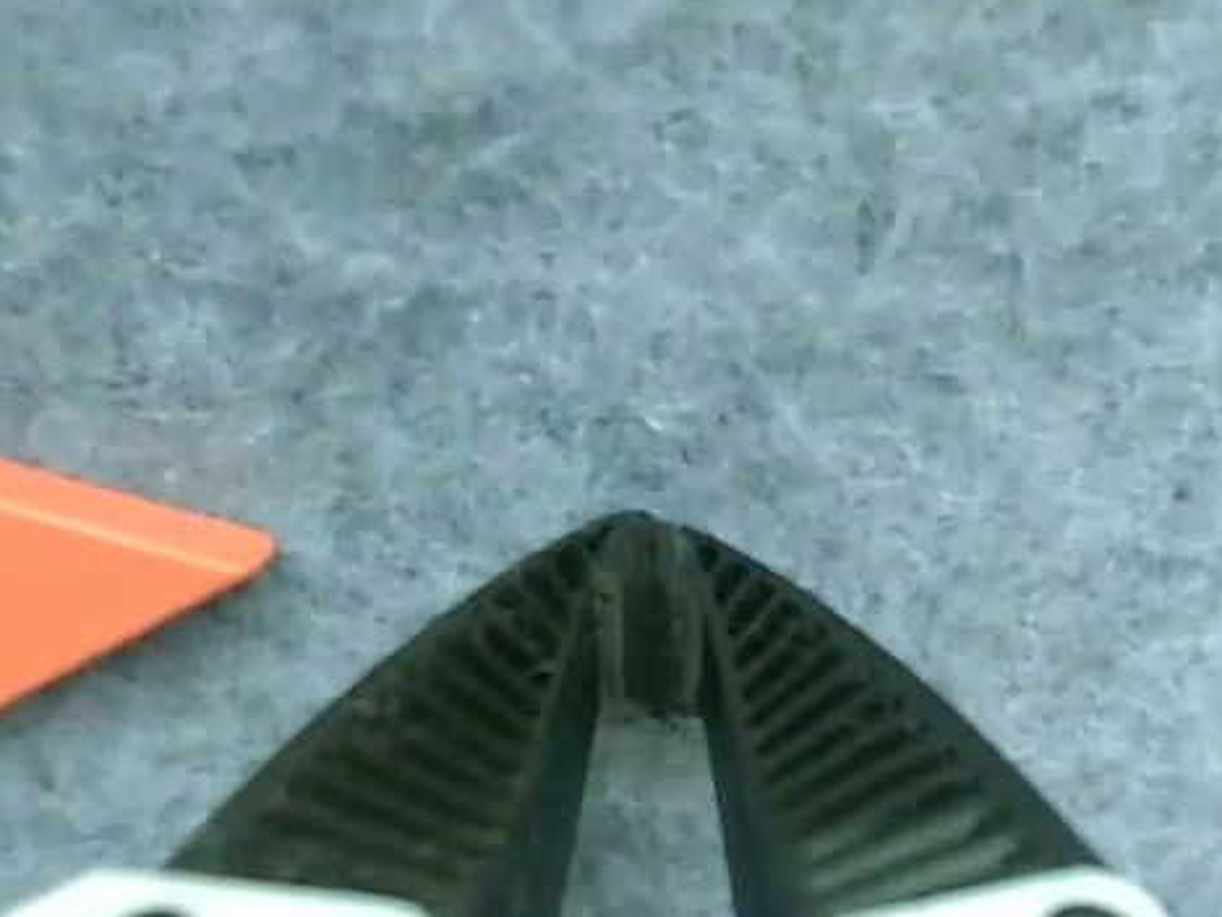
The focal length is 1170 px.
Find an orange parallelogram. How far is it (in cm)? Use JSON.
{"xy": [16, 570], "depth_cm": 10.7}
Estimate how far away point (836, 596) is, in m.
0.12
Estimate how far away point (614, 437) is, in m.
0.12
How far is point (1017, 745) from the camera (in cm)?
12.1
